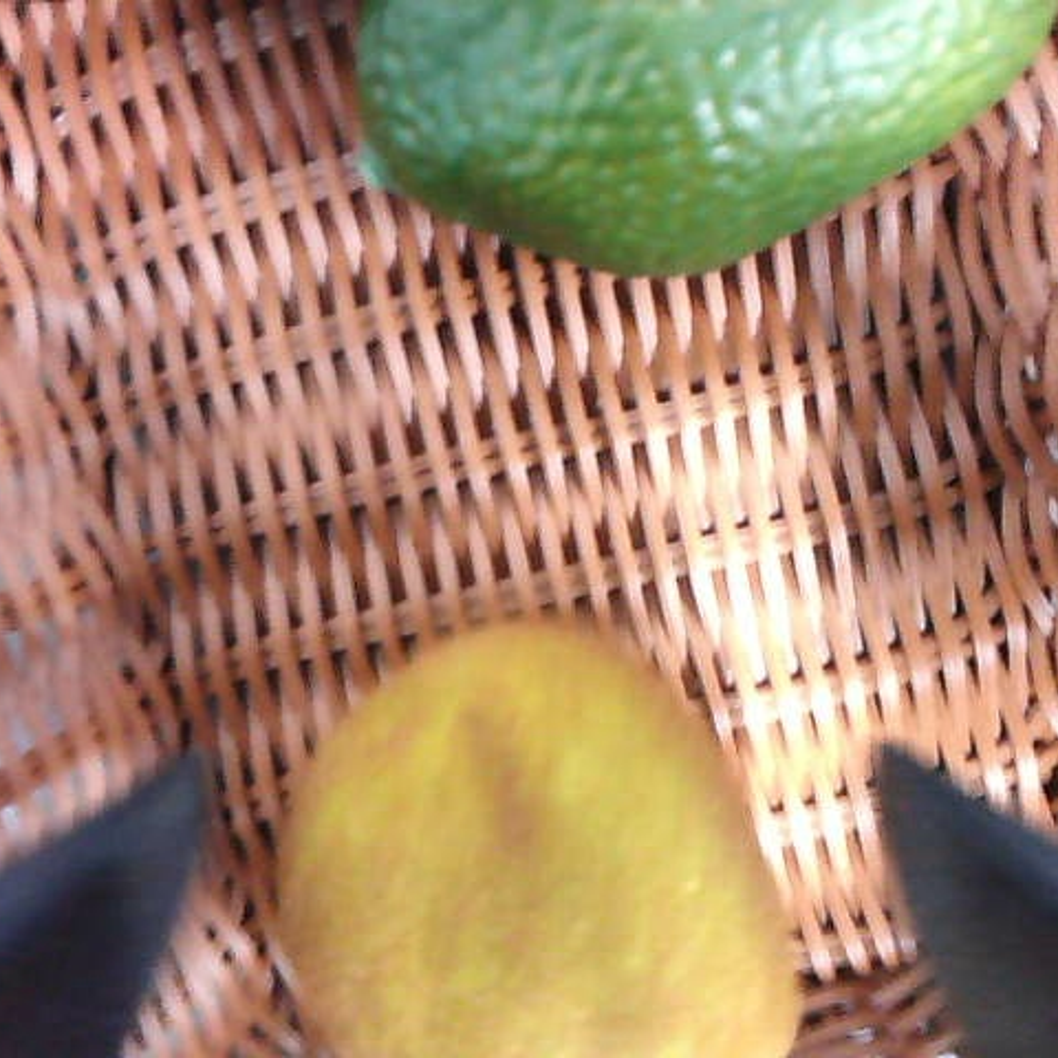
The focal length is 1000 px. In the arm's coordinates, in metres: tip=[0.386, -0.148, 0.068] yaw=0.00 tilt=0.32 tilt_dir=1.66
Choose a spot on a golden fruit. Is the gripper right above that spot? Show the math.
Golden fruit: at (530, 860)
Going straight down, the gripper lands at: (553, 770)
Error right in the image ≈ -0.002 m
Error up in the image ≈ -0.005 m
Image right, in the arm's axes = (cos(yaw), sin(yaw)) = (cos(0.00), sin(0.00)) = (1.000, 0.000)
Image up, in the arm's axes = (-sin(yaw), cos(yaw)) = (0.000, 1.000)
Move = error right · image right + error up · image up = -0.002 · (1.000, 0.000) + (-0.005) · (0.000, 1.000) = (-0.002, -0.005) m
Target = tip + move = (0.386, -0.148) + (-0.002, -0.005) = (0.384, -0.153) m
Distance to move = √((-0.002)² + (-0.005)²) = 0.005 m
Lined up (within 0.02 m)? 0.005 < 0.02, so yes
